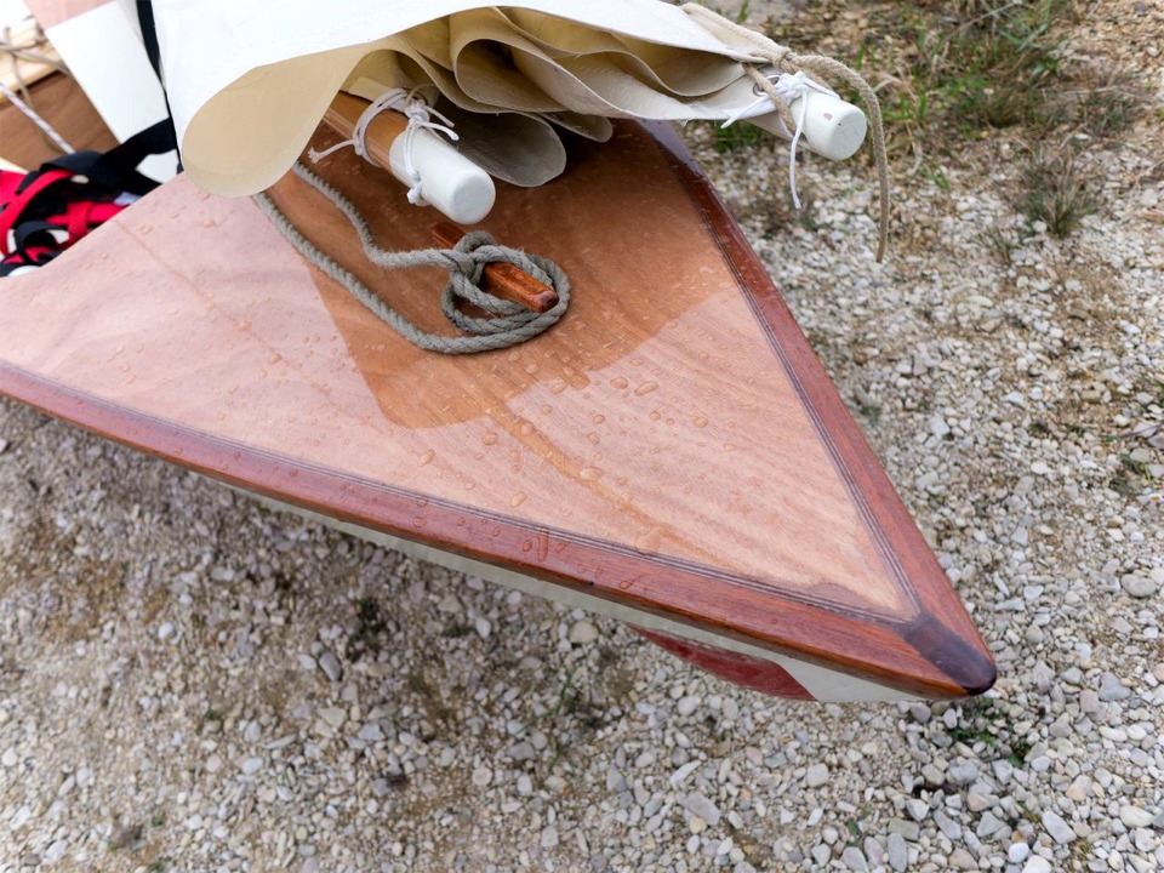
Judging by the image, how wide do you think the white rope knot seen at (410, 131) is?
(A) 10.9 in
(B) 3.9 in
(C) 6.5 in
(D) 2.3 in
(B) 3.9 in
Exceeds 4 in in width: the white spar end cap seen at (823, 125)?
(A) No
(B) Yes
(A) No
